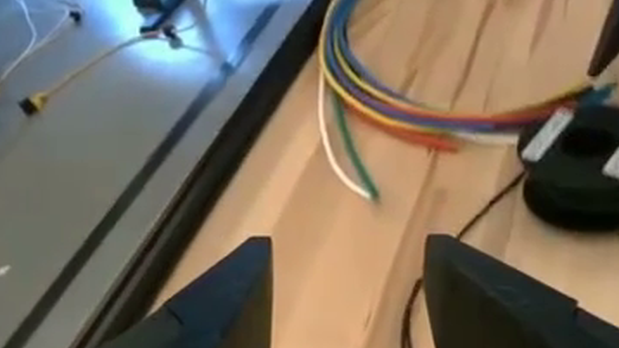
Estimate how far from the lens the spool at pixel (592,167) is. (in centimeters) -> 27.6
How far is point (47,118) from where the picture was taken, in centimeters? -> 246.2
Give me the depth of point (64,2). (in centimeters) -> 352.0
What's the depth to point (446,257), in centimeters? -> 9.3
What distance is point (379,82) from the camera at, in centimeters? -> 44.4
